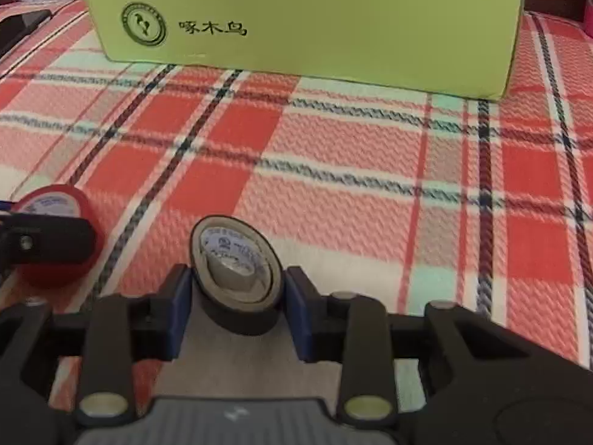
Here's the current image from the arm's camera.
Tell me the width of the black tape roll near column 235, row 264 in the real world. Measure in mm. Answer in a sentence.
The true width of the black tape roll near column 235, row 264 is 26 millimetres.
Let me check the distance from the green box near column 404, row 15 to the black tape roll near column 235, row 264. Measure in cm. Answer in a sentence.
The segment joining the green box near column 404, row 15 and the black tape roll near column 235, row 264 has a length of 16.1 centimetres.
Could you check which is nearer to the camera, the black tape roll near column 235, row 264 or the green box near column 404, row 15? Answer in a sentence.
Between the black tape roll near column 235, row 264 and the green box near column 404, row 15, the lens is nearest to the black tape roll.
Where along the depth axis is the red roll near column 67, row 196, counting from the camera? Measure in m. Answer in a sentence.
Seen from the camera, the red roll near column 67, row 196 lies at a depth of 0.187 metres.
